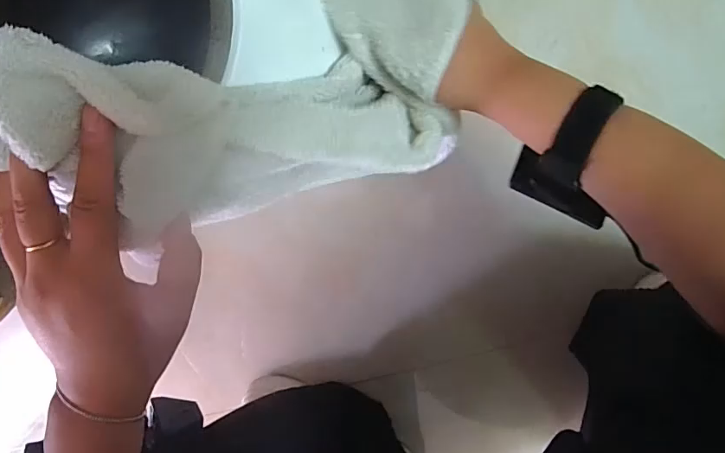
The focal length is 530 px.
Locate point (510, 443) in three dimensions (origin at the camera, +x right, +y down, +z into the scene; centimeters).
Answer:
(21.1, 28.7, 66.9)

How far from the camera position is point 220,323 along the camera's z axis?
0.741 meters

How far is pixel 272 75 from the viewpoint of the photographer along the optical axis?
0.894 ft

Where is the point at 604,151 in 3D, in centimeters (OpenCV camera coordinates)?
(12.5, -4.2, 25.4)

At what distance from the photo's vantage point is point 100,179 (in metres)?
0.206

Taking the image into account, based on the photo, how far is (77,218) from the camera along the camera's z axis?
0.676 ft

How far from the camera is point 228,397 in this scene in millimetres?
739

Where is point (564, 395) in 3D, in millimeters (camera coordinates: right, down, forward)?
(254, 195, 599)

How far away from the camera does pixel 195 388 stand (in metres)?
0.754

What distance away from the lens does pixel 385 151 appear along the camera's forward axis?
297 millimetres

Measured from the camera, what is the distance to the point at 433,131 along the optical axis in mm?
341

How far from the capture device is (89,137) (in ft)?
0.665
